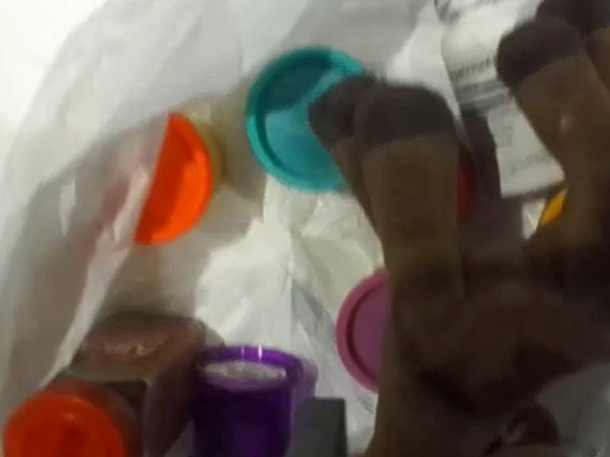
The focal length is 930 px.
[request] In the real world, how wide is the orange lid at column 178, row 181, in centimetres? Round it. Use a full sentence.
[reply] The width across the orange lid at column 178, row 181 works out to 2 cm.
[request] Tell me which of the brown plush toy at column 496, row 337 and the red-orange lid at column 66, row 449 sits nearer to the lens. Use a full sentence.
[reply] Weighing the brown plush toy at column 496, row 337 against the red-orange lid at column 66, row 449 for camera distance, the nearer is the brown plush toy.
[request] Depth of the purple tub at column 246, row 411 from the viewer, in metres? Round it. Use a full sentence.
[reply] Relative to the camera, the purple tub at column 246, row 411 sits at a depth of 0.39 m.
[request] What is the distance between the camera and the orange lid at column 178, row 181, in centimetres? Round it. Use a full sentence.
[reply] The orange lid at column 178, row 181 is at a depth of 34 cm.
